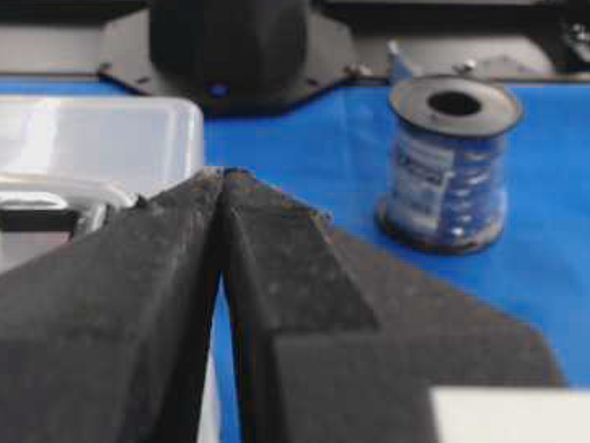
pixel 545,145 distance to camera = 31 inches
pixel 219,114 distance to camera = 31 inches
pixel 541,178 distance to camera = 29 inches
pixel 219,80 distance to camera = 32 inches
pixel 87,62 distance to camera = 34 inches
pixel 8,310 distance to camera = 3 inches
